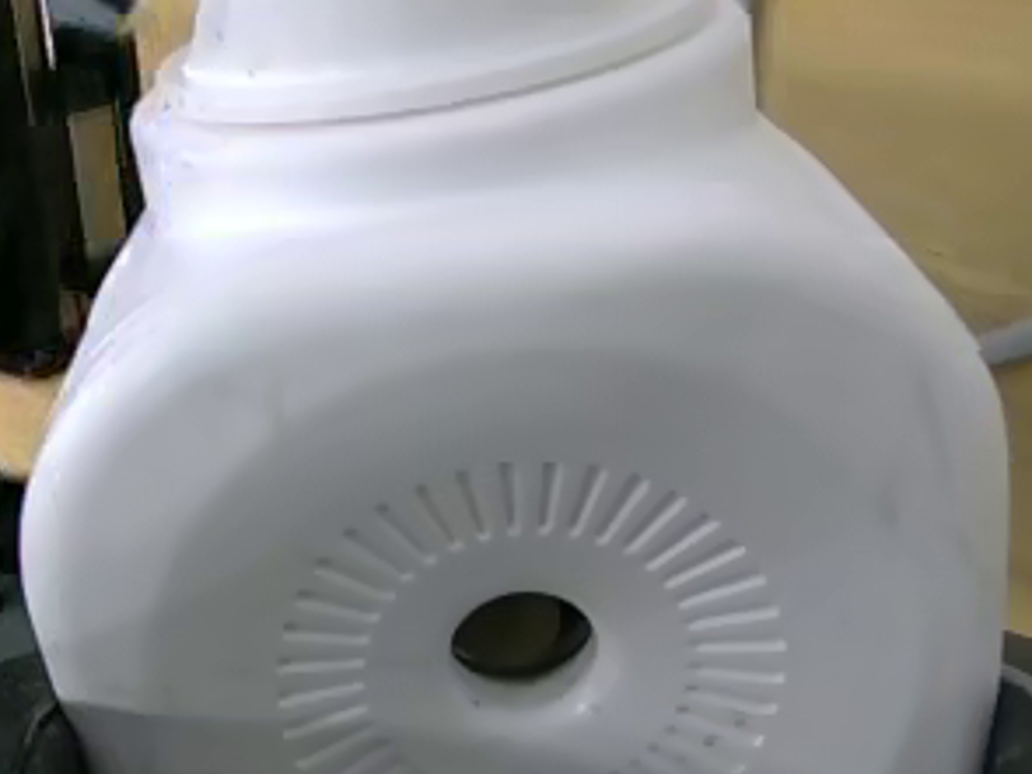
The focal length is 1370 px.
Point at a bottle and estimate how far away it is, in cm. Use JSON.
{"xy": [516, 516], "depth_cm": 7.5}
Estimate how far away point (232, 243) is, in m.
0.07
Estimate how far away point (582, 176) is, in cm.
7.0
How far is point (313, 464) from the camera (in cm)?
7.2
